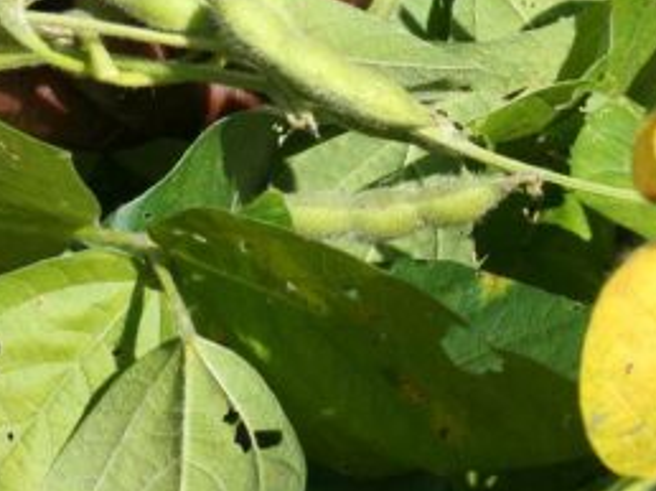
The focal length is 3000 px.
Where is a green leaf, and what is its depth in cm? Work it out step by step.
Position in the image: (364, 354)
Edge pixels: (156, 237), (578, 456)
Size in pixels = √((578 - 156)² + (456 - 237)²) = 475 px
Physical size ≈ 8.3 cm
Distance = focal length × physical size / size in pixels = 3000 × 8.3 / 475 = 52.4 cm
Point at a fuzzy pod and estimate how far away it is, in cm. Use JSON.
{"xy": [293, 47], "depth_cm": 50.8}
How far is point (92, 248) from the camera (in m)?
0.546
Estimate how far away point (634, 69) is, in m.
0.572
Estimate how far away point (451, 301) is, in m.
0.519
